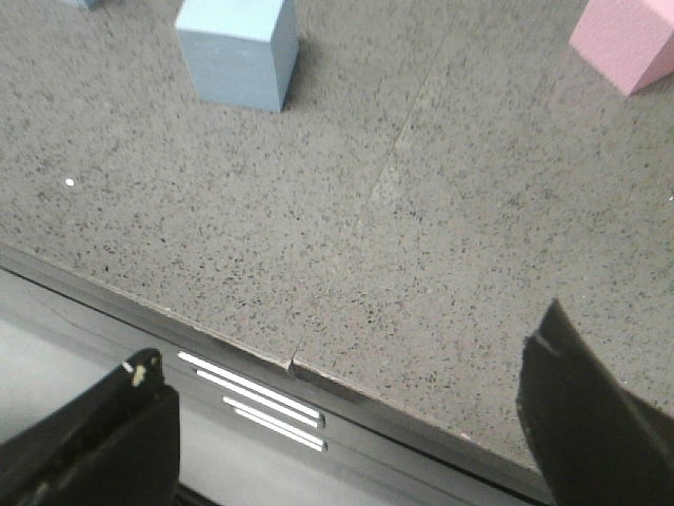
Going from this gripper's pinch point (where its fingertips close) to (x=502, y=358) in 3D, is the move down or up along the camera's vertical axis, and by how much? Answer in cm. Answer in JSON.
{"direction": "down", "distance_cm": 3.2}

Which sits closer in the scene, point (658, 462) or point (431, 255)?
point (658, 462)

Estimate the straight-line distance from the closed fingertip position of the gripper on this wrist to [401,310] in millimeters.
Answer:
182

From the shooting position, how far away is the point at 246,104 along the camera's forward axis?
356 mm

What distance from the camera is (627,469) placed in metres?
0.076

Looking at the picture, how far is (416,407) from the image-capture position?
0.889 ft

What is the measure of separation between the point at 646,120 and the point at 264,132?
10.21 inches

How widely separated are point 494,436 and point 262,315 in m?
0.137

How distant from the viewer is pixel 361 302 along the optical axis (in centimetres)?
29.7

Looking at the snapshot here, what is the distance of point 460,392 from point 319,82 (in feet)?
0.749

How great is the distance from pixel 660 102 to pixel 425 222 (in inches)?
7.67

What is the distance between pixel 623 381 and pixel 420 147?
0.180 metres

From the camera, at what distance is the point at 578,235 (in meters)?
0.317

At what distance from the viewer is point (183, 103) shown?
0.361 metres

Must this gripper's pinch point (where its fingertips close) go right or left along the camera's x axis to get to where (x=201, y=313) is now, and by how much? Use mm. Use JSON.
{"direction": "left", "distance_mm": 78}

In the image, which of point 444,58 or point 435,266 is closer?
point 435,266

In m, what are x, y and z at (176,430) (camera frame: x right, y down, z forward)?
(-0.035, 0.042, 0.117)

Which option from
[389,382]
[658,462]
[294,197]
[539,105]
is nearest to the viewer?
[658,462]

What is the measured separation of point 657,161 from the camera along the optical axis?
1.118 feet

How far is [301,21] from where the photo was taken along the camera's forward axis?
1.301 feet

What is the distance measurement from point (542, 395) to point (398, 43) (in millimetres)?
335

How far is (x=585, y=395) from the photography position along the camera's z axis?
89mm

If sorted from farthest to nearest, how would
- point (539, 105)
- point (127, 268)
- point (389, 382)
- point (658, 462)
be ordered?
point (539, 105)
point (127, 268)
point (389, 382)
point (658, 462)

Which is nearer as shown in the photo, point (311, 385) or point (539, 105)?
point (311, 385)

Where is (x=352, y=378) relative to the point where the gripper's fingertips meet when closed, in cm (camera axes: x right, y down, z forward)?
(0.7, 4.2, 16.1)

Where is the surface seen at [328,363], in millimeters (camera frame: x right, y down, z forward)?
(-3, 66, 281)

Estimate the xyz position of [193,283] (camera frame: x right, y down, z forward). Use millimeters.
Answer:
(-82, 25, 302)
